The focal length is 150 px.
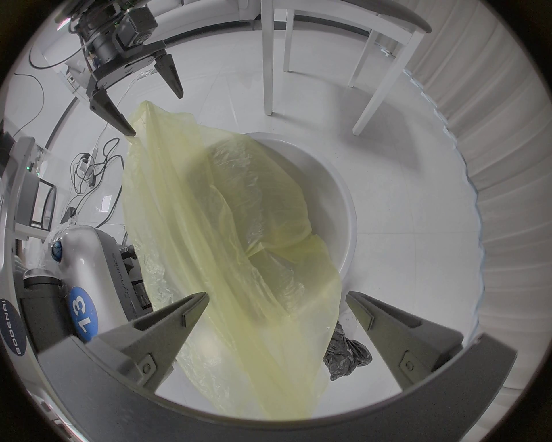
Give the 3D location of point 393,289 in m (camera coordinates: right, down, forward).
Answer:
(0.365, 0.210, 0.365)

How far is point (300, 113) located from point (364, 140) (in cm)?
26.2

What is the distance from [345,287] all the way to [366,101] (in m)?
0.80

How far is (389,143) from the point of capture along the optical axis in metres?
0.47

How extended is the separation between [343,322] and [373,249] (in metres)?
0.22

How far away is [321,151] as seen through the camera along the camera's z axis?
0.45m

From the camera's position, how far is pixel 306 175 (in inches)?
7.88

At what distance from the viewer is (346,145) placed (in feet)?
1.50

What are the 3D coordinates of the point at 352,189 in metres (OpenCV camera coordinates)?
(0.234, -0.099, 0.423)

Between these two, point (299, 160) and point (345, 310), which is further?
point (345, 310)

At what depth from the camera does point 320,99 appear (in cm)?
50.3

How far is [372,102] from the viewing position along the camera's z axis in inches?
13.13

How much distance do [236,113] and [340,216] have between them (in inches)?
21.45

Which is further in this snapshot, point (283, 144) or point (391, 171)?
point (391, 171)

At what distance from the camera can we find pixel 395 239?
0.40 meters

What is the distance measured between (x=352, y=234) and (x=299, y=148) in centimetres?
12.2

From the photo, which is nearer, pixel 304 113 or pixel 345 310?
pixel 345 310

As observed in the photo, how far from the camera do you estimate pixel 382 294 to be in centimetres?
36.2

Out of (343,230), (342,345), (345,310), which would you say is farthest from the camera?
(345,310)

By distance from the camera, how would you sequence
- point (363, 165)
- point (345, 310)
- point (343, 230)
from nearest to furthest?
point (343, 230) → point (345, 310) → point (363, 165)

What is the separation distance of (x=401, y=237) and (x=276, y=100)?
677 mm

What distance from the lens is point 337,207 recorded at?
0.18 metres

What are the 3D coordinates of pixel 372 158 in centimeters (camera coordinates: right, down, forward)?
(34.5, -22.6, 45.0)
